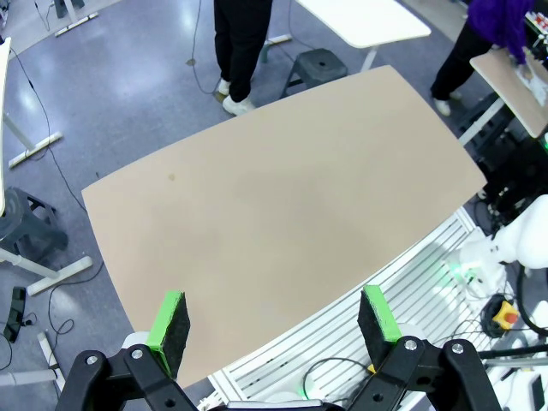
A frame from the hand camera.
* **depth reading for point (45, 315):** 1.39 m
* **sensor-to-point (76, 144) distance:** 1.83 m
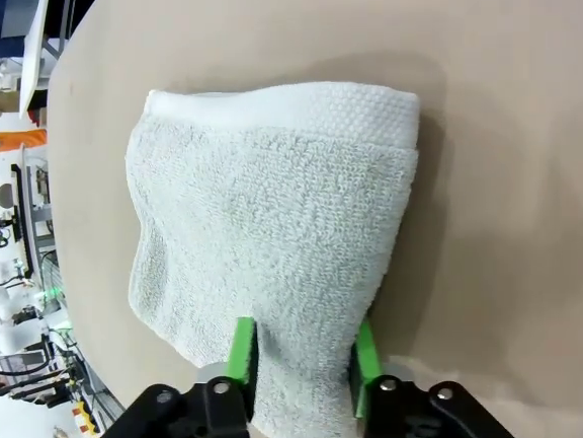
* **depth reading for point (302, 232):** 0.12 m
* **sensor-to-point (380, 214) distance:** 0.11 m
